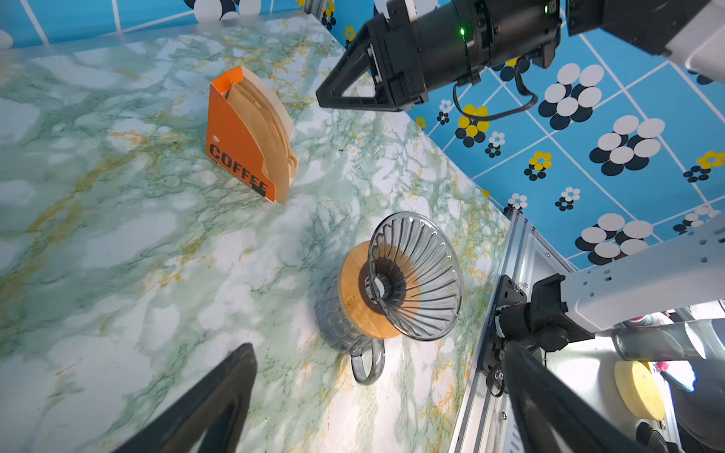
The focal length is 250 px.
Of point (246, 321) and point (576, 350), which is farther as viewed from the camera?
point (576, 350)

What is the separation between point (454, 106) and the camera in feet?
2.07

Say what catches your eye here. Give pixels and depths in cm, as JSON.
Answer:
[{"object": "aluminium frame rail", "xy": [469, 412], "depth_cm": 38.0}, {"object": "dripper", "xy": [416, 274], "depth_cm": 28.2}, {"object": "orange holder", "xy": [252, 136], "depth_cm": 29.6}]

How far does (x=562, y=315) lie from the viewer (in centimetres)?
36.3

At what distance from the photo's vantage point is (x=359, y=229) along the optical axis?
426 millimetres

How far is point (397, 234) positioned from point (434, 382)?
0.823 feet

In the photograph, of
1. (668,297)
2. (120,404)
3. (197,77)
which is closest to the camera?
(120,404)

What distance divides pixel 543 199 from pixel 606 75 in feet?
0.88

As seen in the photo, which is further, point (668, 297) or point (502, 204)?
point (502, 204)

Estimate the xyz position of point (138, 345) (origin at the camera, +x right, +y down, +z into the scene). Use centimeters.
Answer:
(-23.4, 12.5, 24.8)

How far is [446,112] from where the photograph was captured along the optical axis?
2.122ft

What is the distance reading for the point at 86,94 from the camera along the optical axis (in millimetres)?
319

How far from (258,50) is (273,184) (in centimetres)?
30.9

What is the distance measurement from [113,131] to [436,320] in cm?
43.5

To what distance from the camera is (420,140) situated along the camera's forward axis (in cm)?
61.7

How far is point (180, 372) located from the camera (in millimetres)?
254

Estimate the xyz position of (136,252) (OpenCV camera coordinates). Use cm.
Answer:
(-26.4, 4.4, 27.7)

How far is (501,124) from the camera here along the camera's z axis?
1.966ft
